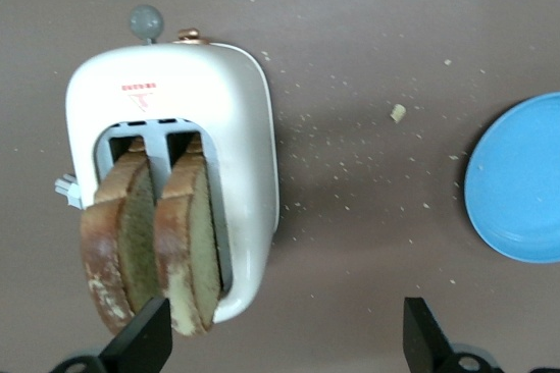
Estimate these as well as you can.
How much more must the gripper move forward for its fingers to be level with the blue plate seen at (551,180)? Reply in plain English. 29.2 cm ahead.
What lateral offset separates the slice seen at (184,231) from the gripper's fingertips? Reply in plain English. I'd say 6.2 cm left.
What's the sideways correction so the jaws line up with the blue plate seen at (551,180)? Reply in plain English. It comes to 28.5 cm right.
